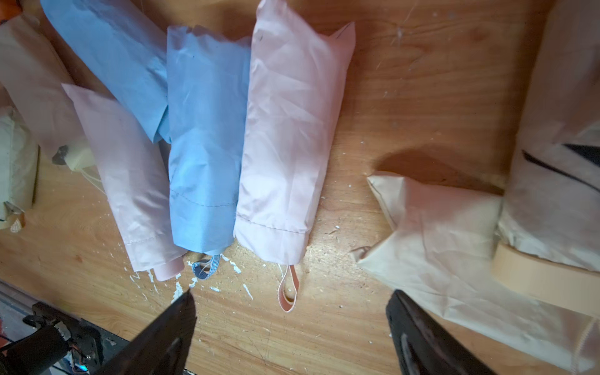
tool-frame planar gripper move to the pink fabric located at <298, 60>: 0.1 inches right, 3.7 inches up
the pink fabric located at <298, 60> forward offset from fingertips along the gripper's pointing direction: 3.3 inches
